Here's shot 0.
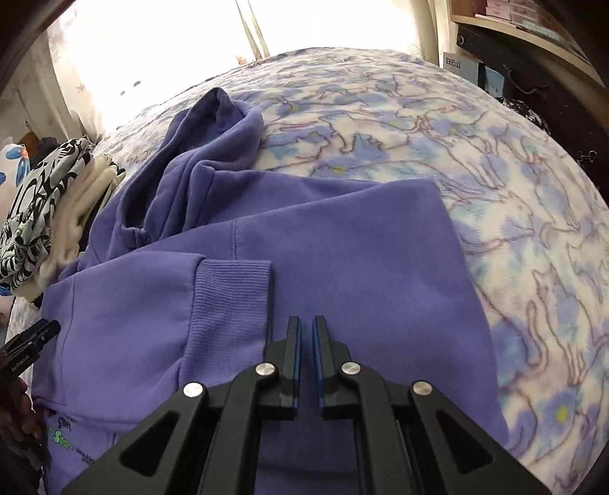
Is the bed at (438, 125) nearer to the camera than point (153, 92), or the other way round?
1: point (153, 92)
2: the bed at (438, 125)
2
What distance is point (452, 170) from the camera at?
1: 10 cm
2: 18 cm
2
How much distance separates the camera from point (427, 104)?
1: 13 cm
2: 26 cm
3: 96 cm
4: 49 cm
2
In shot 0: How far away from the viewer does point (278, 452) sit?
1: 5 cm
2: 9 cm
2
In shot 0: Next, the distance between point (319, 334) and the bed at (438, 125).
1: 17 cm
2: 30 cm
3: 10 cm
2
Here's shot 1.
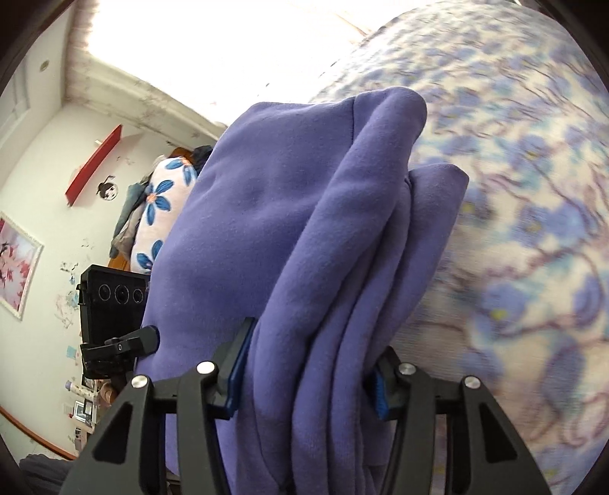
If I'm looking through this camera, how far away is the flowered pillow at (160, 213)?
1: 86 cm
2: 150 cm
1
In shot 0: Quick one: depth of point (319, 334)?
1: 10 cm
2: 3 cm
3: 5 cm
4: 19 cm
1
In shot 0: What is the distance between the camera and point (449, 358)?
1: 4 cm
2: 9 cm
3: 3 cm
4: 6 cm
2
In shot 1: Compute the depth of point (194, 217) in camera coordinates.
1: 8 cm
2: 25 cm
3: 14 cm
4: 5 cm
3
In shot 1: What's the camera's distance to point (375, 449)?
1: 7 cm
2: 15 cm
1
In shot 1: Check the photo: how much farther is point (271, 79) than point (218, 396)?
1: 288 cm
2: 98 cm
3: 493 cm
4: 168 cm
2
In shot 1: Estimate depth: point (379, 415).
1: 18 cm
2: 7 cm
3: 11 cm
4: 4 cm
2
